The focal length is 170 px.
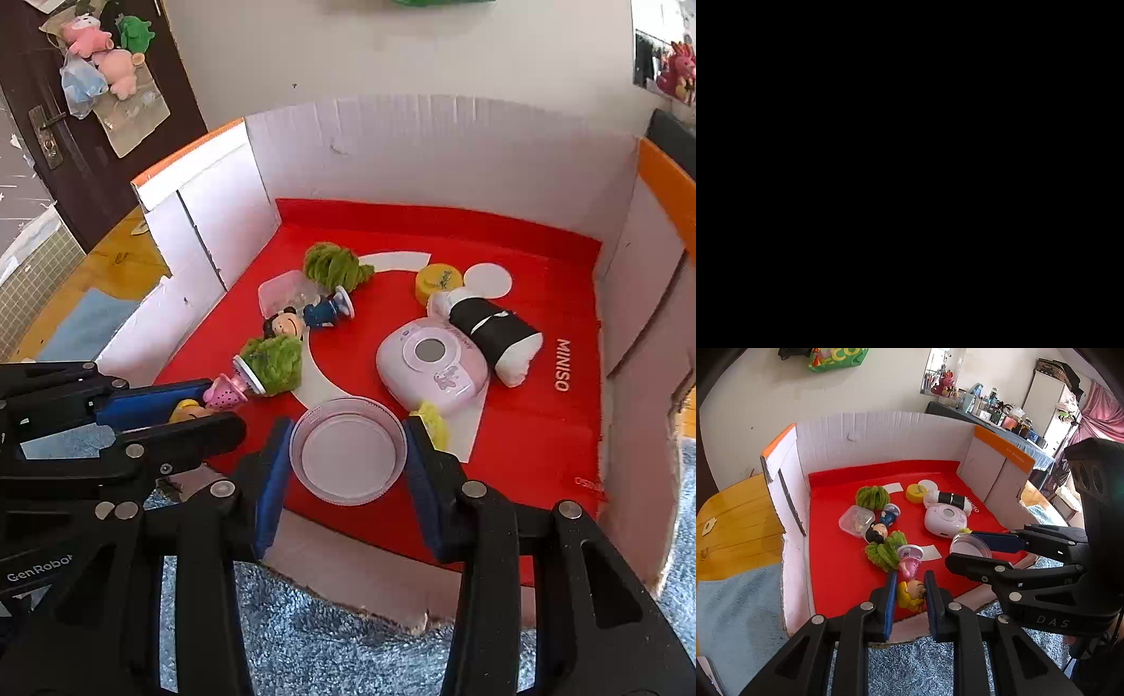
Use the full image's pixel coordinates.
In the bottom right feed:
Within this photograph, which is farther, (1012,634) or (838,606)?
(838,606)

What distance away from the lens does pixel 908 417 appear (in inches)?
7.33

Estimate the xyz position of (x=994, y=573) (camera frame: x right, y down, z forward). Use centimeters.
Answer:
(5.4, 2.5, 9.3)

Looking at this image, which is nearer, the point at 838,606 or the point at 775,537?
the point at 838,606

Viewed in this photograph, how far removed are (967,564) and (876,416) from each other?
0.20 meters

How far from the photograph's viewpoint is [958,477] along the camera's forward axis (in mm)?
283

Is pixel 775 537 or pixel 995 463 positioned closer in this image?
pixel 775 537

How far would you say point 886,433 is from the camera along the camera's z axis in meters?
0.19

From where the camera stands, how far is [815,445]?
16.2 cm

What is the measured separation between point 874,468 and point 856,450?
0.133ft

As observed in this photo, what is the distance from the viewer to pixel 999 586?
0.09 m

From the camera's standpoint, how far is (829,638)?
6.1 cm

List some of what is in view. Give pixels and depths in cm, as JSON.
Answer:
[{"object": "yellow doll", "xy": [912, 594], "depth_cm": 9.9}, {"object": "pink cup toy", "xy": [910, 560], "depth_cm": 11.9}, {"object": "open-fronted cardboard box", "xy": [883, 436], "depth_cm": 19.5}]

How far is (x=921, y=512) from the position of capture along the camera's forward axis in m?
0.21

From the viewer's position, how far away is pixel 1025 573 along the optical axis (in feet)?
0.26

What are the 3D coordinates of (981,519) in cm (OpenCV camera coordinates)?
(10.3, -2.1, 22.1)

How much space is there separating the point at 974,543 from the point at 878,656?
13.5cm

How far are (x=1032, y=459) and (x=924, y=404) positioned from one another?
1213 millimetres
